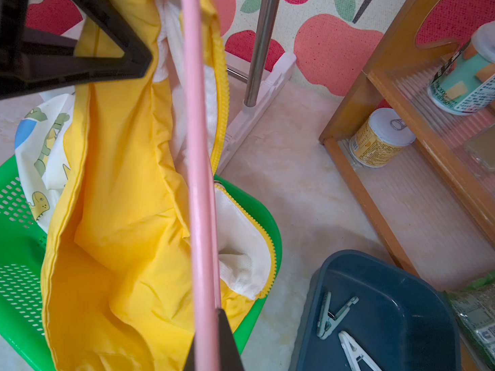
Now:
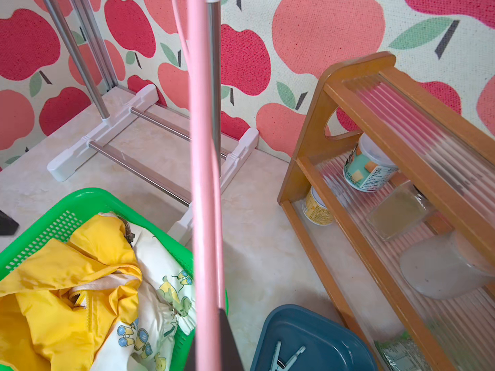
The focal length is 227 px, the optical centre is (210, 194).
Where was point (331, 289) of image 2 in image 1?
[387, 236]
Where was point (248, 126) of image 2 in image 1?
[282, 51]
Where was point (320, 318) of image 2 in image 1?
[386, 265]
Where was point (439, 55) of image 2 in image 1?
out of view
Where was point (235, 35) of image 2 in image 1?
out of view
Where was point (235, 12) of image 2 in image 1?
out of view
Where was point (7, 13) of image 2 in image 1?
out of view
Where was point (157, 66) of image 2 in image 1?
out of view
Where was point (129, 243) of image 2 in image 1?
hidden
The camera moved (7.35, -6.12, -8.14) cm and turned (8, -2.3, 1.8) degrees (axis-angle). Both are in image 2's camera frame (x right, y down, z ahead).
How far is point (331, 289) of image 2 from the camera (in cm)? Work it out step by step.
Match in image 1: (387, 236)
Lens distortion: small, but non-square pixels can throw off triangulation
Estimated depth ≈ 42.1 cm
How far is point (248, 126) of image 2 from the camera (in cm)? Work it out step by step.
Match in image 1: (282, 51)
Lens distortion: small, but non-square pixels can throw off triangulation
Estimated depth ≈ 64.1 cm
